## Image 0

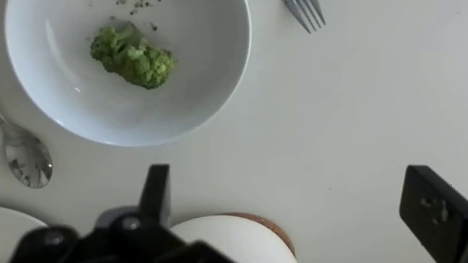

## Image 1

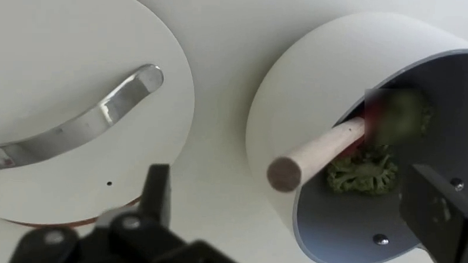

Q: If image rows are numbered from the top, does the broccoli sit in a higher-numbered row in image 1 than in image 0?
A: yes
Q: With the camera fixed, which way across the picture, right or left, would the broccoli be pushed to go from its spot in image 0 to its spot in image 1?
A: right
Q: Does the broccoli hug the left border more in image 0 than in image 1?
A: yes
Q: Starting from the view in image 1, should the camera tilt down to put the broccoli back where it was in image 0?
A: yes
